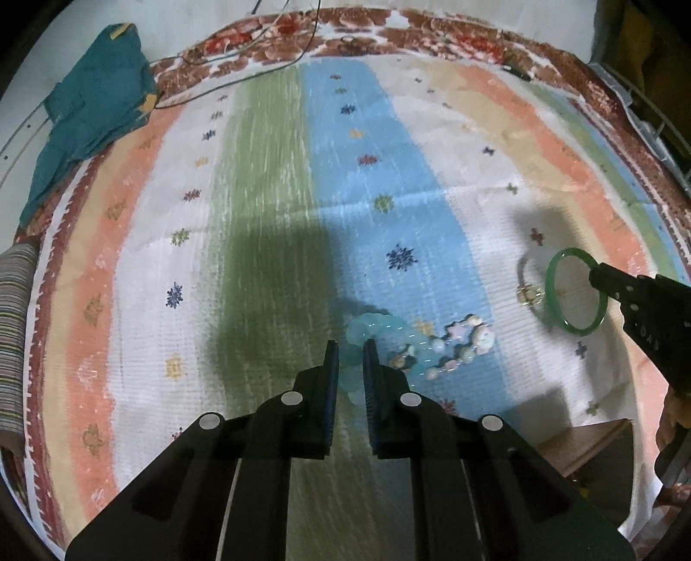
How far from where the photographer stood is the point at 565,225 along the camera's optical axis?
21.3 centimetres

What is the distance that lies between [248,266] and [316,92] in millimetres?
295

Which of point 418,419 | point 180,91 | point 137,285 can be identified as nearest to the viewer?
point 418,419

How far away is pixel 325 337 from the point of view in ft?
0.578

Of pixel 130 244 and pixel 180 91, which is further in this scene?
pixel 180 91

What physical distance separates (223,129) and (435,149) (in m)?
0.272

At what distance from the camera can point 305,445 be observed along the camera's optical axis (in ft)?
0.213

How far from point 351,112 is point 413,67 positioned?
9.48 inches

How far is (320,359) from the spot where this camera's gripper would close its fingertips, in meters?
0.046

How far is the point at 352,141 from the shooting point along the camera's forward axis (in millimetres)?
261

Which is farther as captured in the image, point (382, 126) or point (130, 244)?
point (382, 126)

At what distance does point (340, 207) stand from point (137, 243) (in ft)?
0.704

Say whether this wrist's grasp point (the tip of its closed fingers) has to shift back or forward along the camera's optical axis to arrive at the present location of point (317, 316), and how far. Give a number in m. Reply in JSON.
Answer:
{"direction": "forward", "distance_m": 0.053}

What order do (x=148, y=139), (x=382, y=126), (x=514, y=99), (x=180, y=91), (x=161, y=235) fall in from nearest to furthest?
(x=161, y=235)
(x=382, y=126)
(x=148, y=139)
(x=514, y=99)
(x=180, y=91)

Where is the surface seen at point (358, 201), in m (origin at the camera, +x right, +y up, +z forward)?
(0.007, 0.073, 0.225)

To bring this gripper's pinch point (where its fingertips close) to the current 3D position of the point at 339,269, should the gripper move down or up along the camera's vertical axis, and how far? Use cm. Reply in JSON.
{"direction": "up", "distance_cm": 4.6}

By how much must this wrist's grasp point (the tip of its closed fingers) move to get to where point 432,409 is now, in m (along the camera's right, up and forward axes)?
(0.025, -0.003, -0.058)

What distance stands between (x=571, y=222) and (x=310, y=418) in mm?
315

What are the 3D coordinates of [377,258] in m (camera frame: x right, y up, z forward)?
(0.021, 0.020, 0.202)

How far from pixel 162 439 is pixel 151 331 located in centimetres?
8.9

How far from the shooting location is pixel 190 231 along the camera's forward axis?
0.698 ft

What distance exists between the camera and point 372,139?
0.861 feet

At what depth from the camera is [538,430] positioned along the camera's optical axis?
5.62 inches

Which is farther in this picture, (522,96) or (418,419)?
(522,96)

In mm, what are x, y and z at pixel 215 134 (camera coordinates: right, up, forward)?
(-179, 200, 279)

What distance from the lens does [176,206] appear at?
0.227 metres

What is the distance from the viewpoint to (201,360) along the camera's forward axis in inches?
6.50
